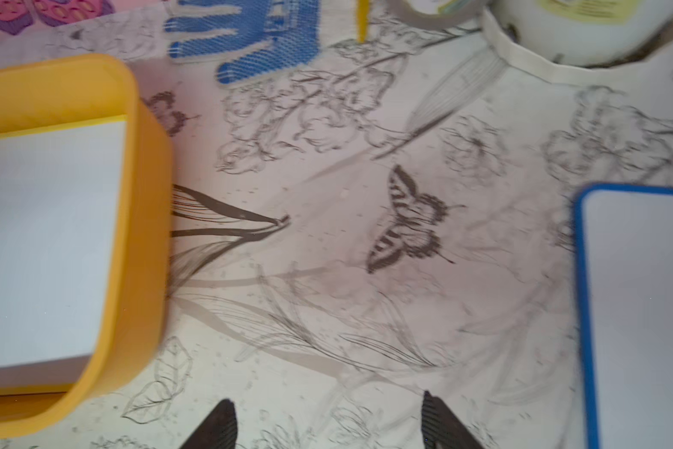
From the camera, which is not to the right of the other, the tape roll located at (x=448, y=20) or the yellow strip located at (x=91, y=124)? The yellow strip
If a strip of tape covers one side edge of the picture far enough to hide the tape roll located at (x=448, y=20) but not the yellow strip located at (x=91, y=124), which edge is it on: right or left? Right
If the image is covered over from the bottom upward, is the tape roll located at (x=448, y=20) hidden before the yellow strip located at (x=91, y=124)? No
